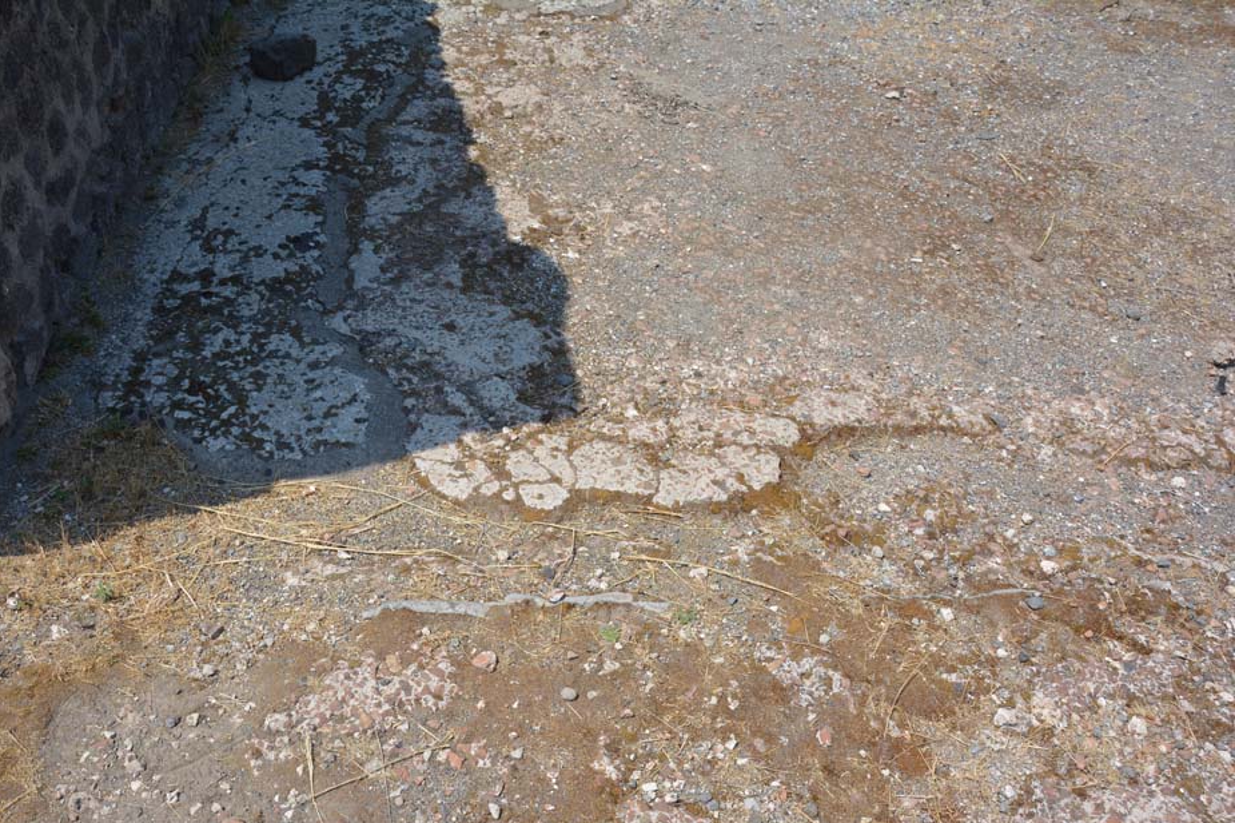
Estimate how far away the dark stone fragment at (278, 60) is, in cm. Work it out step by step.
Endpoints: (248, 61), (317, 53)
Real span ≈ 34.0 cm
Span in pixels = √((317 − 248)² + (61 − 53)²) = 69 px
Focal length ≈ 1060 px
Depth = focal length × real span ÷ span in pixels = 1060 × 34.0 ÷ 69 = 522.3 cm
